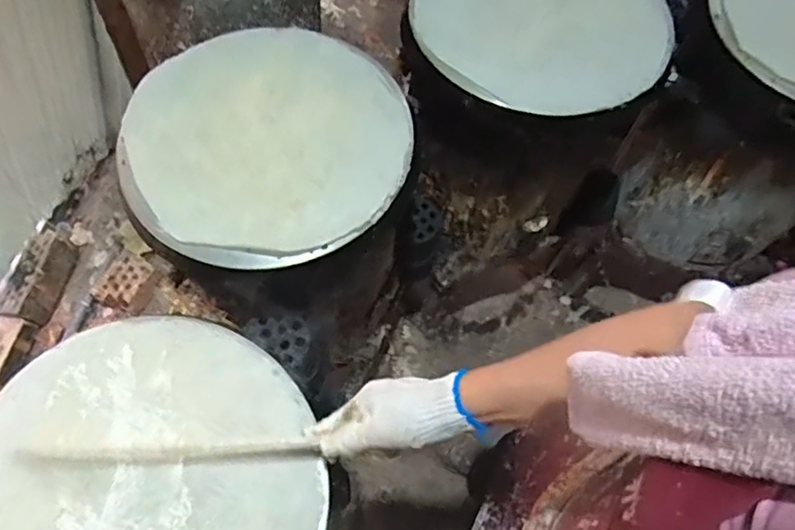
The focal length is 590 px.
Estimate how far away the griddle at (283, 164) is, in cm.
78.1
